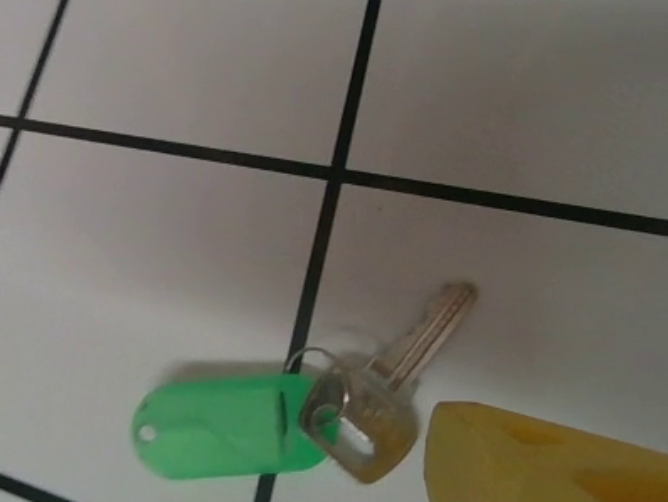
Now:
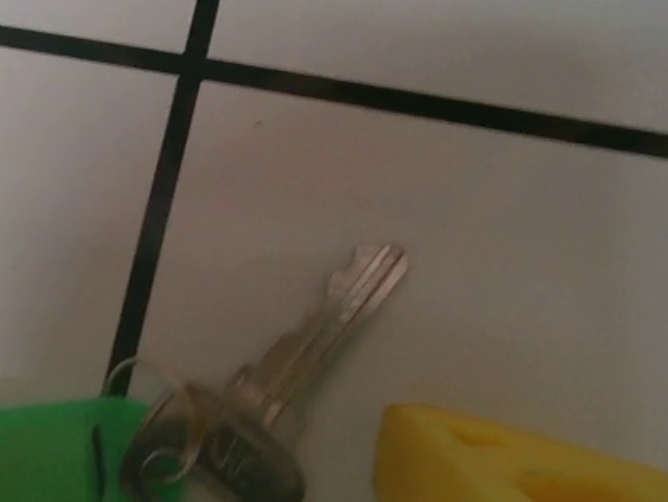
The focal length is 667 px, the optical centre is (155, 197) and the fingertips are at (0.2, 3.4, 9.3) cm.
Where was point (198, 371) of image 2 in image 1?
[347, 358]
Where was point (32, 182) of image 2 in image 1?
[231, 244]
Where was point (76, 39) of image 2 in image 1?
[252, 156]
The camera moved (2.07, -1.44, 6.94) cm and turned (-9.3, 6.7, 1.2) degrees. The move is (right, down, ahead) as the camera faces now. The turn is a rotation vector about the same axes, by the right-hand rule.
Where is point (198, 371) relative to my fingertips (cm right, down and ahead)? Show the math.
Same point in image 1: (347, 358)
Lens distortion: small
With the camera's turn undone = (347, 358) rotated by (9.3, -6.7, -1.2) degrees = (263, 241)
Shift in y = 241 - 371 = -130 px
Pixels from centre = 241 - 197 = 44 px
Depth = (focal length × move down - pixels from centre × move ahead) / shift = (667 × (-1.44) - 44 × 6.94) / (-130) = (-960.48 - 305.36) / (-130) = -1265.84 / (-130) = 9.7 cm
Right of the camera = (x - centre x) × depth / focal length = (198 - 155) × 9.7 / 667 = 0.6 cm
Down from the camera = (y - centre y) × depth / focal length = (371 - 197) × 9.7 / 667 = 2.5 cm
Offset = (right, down, depth) - fingertips = (0.6, 2.5, 9.7) - (0.2, 3.4, 9.3) = (0.4, -0.9, 0.4) cm
Between the fingers? maybe
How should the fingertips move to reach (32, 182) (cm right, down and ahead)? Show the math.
Same point in image 1: (231, 244)
Lens distortion: small
With the camera's turn undone = (231, 244) rotated by (9.3, -6.7, -1.2) degrees = (152, 135)
Shift in x = 152 - 32 = 120 px
Pixels from centre = 152 - 155 = -3 px
Depth = (focal length × move right - pixels from centre × move ahead) / shift = (667 × 2.07 - (-3) × 6.94) / 120 = (1380.69 - (-20.82)) / 120 = 1401.51 / 120 = 11.7 cm
Right of the camera = (x - centre x) × depth / focal length = (32 - 155) × 11.7 / 667 = -2.2 cm
Down from the camera = (y - centre y) × depth / focal length = (182 - 197) × 11.7 / 667 = -0.3 cm
Offset = (right, down, depth) - fingertips = (-2.2, -0.3, 11.7) - (0.2, 3.4, 9.3) = (-2.4, -3.7, 2.4) cm
Between the fingers? no
